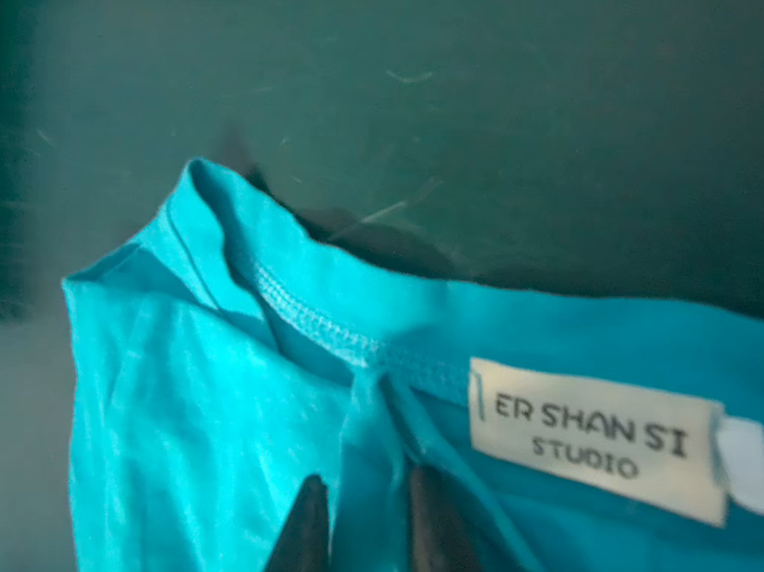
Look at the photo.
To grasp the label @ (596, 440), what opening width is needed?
Looks like 1.6 cm.

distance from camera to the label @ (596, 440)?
About 8.1 cm from the camera.

